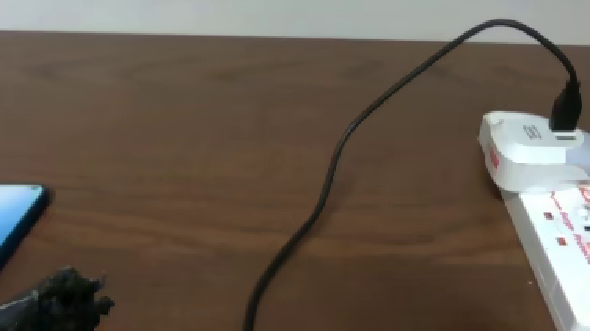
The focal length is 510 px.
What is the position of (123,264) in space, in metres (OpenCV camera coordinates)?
(-0.105, 0.060, 0.328)

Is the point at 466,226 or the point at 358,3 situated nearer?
the point at 466,226

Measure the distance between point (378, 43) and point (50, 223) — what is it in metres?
0.398

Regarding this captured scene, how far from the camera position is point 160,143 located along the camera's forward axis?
1.425 ft

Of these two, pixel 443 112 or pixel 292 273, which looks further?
pixel 443 112

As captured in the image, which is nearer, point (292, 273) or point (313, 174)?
point (292, 273)

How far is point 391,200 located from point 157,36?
1.260ft

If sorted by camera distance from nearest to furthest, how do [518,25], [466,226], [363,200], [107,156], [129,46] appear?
1. [466,226]
2. [363,200]
3. [107,156]
4. [518,25]
5. [129,46]

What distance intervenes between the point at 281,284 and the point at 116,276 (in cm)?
10.0

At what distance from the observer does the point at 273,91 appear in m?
0.501

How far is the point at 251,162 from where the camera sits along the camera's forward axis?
0.411 metres

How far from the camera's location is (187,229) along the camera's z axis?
0.350m

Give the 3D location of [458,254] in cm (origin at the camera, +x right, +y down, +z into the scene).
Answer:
(10.5, 5.7, 32.5)

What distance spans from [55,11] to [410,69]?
427 millimetres

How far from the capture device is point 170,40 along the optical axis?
609 mm

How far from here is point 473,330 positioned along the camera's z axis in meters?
0.281

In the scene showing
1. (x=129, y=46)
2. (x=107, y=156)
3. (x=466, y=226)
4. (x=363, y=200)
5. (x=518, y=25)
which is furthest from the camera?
(x=129, y=46)

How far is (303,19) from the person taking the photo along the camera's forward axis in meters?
0.586

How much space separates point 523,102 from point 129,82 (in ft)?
1.284

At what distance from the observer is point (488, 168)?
0.354 metres

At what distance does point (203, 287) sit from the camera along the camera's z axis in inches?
12.25

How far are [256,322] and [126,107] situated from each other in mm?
275

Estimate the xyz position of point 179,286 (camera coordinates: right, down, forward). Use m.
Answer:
(-0.067, 0.070, 0.313)
